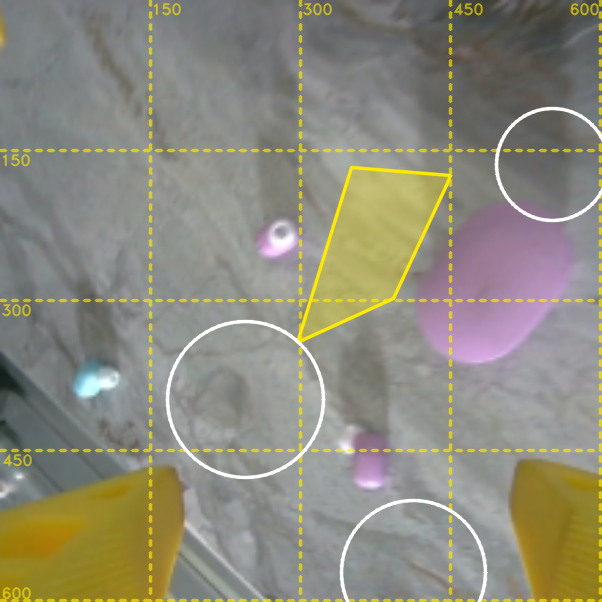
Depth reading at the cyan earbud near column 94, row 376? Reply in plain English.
0.270 m, roughly.

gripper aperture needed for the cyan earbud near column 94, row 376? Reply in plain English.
Something like 0.024 m.

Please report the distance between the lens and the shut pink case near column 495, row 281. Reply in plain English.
About 0.163 m from the camera.

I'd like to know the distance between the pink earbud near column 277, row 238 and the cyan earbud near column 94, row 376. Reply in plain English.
approx 0.143 m

